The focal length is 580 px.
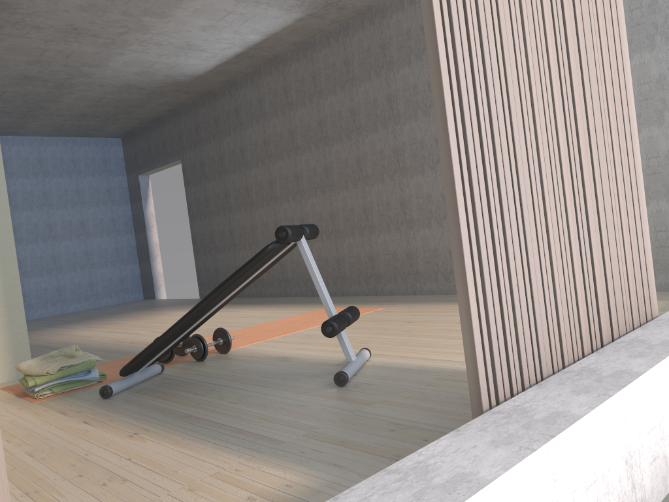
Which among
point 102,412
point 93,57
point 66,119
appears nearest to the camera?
point 102,412

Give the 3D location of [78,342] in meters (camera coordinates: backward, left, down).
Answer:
(-5.28, 2.34, 0.84)

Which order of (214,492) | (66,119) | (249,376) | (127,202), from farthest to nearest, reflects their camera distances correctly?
(127,202) > (66,119) > (249,376) > (214,492)

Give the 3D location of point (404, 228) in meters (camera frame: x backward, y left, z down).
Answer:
(-5.55, -0.67, -0.22)

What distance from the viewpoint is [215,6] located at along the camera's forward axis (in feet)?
16.5

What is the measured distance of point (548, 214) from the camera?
4.99 feet

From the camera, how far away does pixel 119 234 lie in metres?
9.70

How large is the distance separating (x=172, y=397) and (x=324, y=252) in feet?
12.3

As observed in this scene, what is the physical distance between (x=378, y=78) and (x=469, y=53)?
4404mm

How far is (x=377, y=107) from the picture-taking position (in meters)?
5.62

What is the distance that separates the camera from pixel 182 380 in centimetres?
313

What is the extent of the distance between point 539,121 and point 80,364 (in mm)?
2800

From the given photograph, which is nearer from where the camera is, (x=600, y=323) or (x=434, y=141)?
(x=600, y=323)

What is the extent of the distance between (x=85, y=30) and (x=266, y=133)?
2.32m

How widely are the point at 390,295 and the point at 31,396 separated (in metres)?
3.44

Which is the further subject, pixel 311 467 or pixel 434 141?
pixel 434 141

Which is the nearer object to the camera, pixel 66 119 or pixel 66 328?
pixel 66 328

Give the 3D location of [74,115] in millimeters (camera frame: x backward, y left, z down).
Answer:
(-7979, 3586, -1867)

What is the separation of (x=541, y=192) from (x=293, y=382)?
1650 mm

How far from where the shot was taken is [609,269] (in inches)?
69.5

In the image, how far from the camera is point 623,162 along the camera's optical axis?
1895 millimetres

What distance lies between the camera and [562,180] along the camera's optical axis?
5.26 feet

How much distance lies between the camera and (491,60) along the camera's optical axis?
1390 mm
